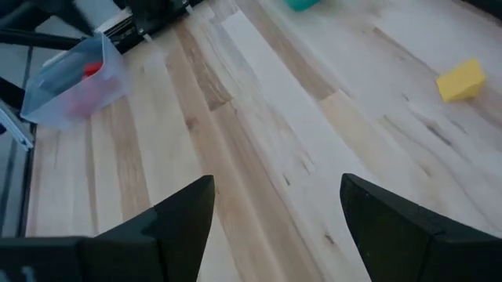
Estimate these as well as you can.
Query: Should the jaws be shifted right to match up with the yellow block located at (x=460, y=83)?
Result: yes
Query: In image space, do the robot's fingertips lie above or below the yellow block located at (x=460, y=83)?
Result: In the photo, the robot's fingertips are below the yellow block located at (x=460, y=83).
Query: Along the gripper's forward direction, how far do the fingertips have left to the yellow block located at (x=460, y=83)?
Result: Still 173 mm.
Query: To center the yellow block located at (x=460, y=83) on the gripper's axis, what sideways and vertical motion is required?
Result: The gripper should go 205 mm to the right and 21 mm up.
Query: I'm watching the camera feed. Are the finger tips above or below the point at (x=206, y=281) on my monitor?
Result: In the image, the finger tips are above the point at (x=206, y=281).
